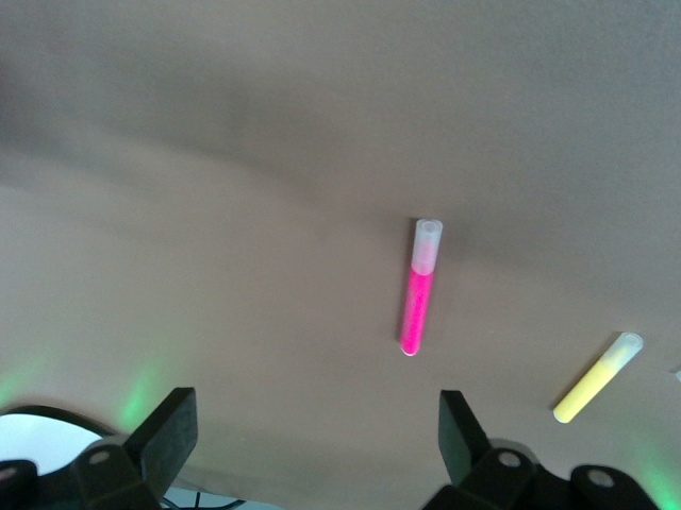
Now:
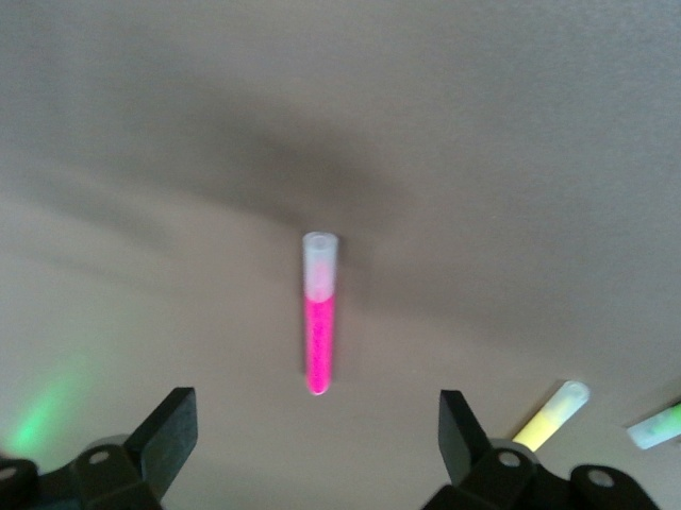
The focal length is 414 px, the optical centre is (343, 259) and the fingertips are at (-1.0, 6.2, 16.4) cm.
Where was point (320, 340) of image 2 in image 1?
[419, 308]
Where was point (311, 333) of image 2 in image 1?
[412, 302]
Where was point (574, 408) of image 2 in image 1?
[629, 355]
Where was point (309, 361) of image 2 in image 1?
[405, 326]
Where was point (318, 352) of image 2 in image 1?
[416, 318]
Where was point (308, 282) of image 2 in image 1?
[414, 257]
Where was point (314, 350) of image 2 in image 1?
[412, 316]
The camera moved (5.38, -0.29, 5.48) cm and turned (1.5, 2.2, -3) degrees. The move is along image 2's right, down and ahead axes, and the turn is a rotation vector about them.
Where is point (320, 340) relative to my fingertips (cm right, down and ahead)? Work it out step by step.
Same point in image 1: (419, 308)
Lens distortion: small
Without the rotation = (419, 308) rotated by (-1.5, -2.2, 3) degrees = (400, 322)
Shift in x = 400 - 320 = 80 px
Pixels from centre = 400 - 343 = 57 px
Depth = (focal length * move right - pixels from centre * move ahead) / shift = (414 * 5.38 - 57 * 5.48) / 80 = (2227.32 - 312.36) / 80 = 1914.96 / 80 = 23.9 cm
Right of the camera = (x - centre x) * depth / focal length = (320 - 343) * 23.9 / 414 = -1.3 cm
Down from the camera = (y - centre y) * depth / focal length = (340 - 259) * 23.9 / 414 = 4.7 cm
Offset = (right, down, depth) - fingertips = (-1.3, 4.7, 23.9) - (-1.0, 6.2, 16.4) = (-0.3, -1.5, 7.5) cm
Would the fingertips close on that exact spot? no
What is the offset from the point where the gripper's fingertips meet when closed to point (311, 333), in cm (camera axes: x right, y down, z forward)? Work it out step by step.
Same point in image 1: (412, 302)
Lens distortion: small
Without the rotation = (412, 302) rotated by (-1.5, -2.2, 3) degrees = (393, 316)
Shift in x = 393 - 311 = 82 px
Pixels from centre = 393 - 343 = 50 px
Depth = (focal length * move right - pixels from centre * move ahead) / shift = (414 * 5.38 - 50 * 5.48) / 82 = (2227.32 - 274) / 82 = 1953.32 / 82 = 23.8 cm
Right of the camera = (x - centre x) * depth / focal length = (311 - 343) * 23.8 / 414 = -1.8 cm
Down from the camera = (y - centre y) * depth / focal length = (333 - 259) * 23.8 / 414 = 4.3 cm
Offset = (right, down, depth) - fingertips = (-1.8, 4.3, 23.8) - (-1.0, 6.2, 16.4) = (-0.8, -1.9, 7.4) cm
Would the fingertips close on that exact spot? no
